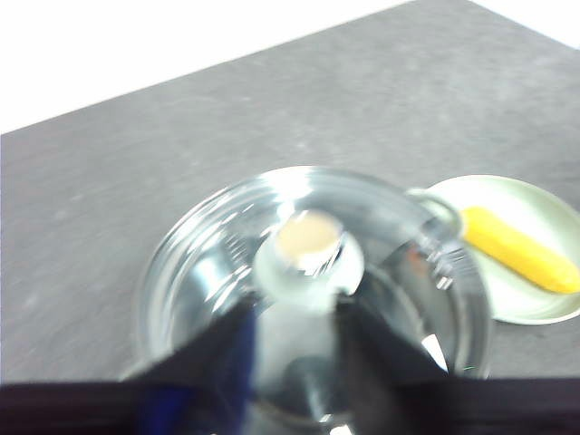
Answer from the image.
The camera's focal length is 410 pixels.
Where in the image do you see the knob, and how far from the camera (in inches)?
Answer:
x=308, y=255, 9.3 inches
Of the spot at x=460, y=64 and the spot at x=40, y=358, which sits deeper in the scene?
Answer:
the spot at x=460, y=64
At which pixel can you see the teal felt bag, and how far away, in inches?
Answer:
can't see any teal felt bag
